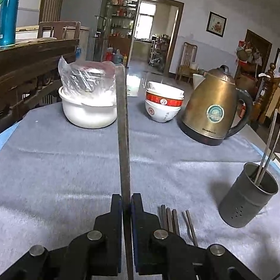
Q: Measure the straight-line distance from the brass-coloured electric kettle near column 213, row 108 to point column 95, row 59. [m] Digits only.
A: 2.890
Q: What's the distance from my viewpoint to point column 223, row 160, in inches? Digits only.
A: 18.8
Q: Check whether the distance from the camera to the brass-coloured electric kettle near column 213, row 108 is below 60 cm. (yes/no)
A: yes
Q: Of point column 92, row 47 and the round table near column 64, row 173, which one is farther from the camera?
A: point column 92, row 47
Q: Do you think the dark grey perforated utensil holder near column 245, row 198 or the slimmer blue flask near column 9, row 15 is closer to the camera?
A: dark grey perforated utensil holder
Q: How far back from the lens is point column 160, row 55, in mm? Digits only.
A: 4534
